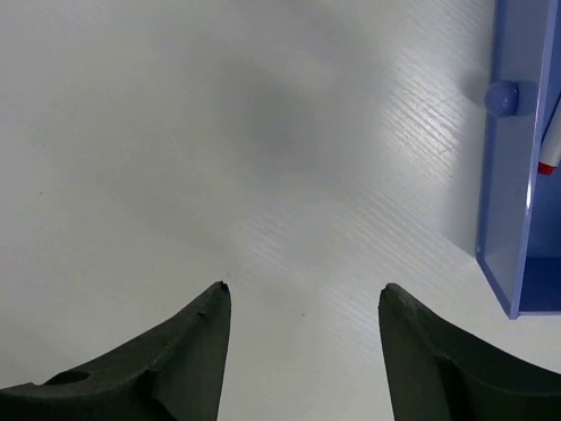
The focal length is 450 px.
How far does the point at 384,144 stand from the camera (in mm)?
283

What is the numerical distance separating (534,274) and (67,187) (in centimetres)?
32.0

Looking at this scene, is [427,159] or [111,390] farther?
[427,159]

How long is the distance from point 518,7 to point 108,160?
266mm

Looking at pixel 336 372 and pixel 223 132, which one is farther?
pixel 336 372

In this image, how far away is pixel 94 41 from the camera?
0.29 meters

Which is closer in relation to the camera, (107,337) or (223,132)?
(223,132)

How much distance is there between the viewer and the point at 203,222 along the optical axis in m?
0.32

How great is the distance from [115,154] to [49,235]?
88 millimetres

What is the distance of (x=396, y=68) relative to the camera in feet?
0.88

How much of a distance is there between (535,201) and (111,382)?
0.919ft

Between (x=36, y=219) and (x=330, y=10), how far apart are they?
25.6 cm

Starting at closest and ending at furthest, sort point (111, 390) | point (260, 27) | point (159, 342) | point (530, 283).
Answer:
point (111, 390) < point (159, 342) < point (530, 283) < point (260, 27)

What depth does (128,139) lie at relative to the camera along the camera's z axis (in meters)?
0.31

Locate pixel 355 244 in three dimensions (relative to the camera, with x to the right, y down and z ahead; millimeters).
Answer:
(52, 24, 309)

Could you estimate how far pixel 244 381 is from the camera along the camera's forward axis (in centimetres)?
36.2

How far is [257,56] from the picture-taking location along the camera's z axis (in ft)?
0.92

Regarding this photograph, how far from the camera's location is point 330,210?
0.30 metres

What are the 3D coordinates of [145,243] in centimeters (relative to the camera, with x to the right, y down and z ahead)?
(-9.8, 2.4, 33.4)

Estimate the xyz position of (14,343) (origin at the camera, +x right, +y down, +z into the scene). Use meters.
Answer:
(-0.224, 0.112, 0.385)

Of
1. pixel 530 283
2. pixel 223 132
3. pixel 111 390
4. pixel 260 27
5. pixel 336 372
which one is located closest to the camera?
pixel 111 390

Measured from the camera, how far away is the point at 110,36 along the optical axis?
0.29 m

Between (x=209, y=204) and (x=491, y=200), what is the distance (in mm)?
186
